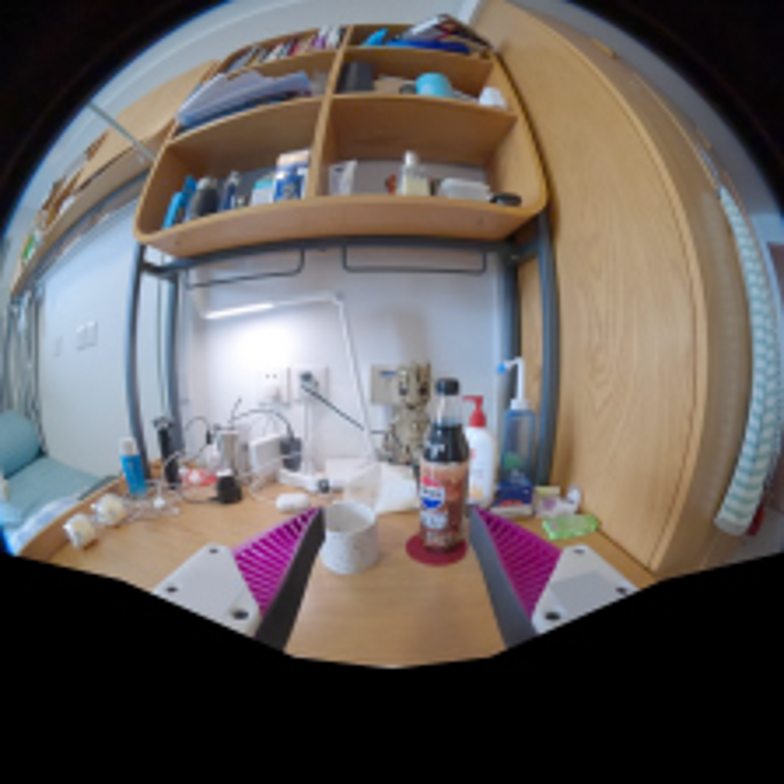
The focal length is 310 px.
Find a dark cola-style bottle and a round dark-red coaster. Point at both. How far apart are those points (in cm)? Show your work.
Dark cola-style bottle: at (446, 453), depth ≈ 36.4 cm
Round dark-red coaster: at (414, 547), depth ≈ 39.6 cm
Offset in the image plane ≈ 15.2 cm
Depth offset = 39.6 − 36.4 = 3.2 cm
Straight-line distance = √(offset in the image plane² + depth offset²) = √(15.2² + 3.2²) = 15.5 cm
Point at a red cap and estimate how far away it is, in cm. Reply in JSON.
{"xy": [477, 418], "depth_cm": 50.1}
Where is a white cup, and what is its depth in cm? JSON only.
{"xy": [348, 544], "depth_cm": 33.0}
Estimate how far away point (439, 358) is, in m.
0.731
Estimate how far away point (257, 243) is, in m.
0.540
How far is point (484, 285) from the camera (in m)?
0.718
